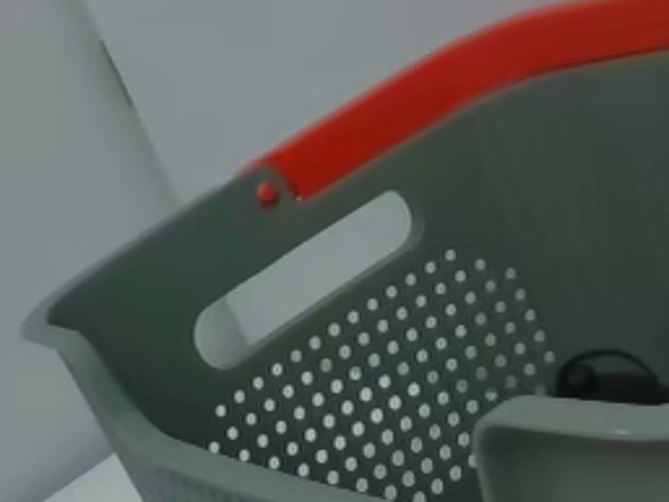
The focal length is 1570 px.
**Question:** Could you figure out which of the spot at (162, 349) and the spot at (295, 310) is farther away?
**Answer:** spot at (295, 310)

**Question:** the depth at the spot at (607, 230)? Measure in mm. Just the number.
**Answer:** 658

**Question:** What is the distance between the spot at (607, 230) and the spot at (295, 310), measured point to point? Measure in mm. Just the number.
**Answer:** 333

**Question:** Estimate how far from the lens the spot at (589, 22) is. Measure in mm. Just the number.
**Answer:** 622

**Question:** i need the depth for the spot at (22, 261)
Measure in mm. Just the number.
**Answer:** 960

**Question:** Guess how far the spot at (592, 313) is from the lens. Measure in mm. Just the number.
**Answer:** 678

